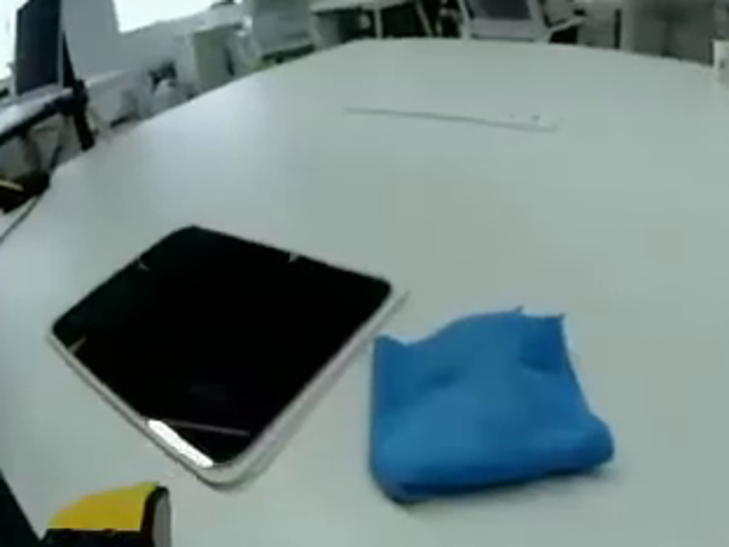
For a two-finger grasp, how wide is the blue cleaning cloth? Use mm. Tell me briefly.
To fit around the blue cleaning cloth, the fingers should spread 93mm.

The blue cleaning cloth — depth? Use mm. Tell me briefly.
The depth of the blue cleaning cloth is 201mm.

